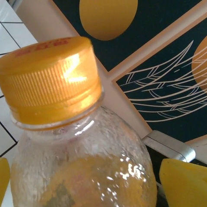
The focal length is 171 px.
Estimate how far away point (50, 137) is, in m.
0.08
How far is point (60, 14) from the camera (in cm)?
56.6
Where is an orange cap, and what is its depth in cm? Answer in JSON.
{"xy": [49, 82], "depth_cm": 6.7}
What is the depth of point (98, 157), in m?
0.08
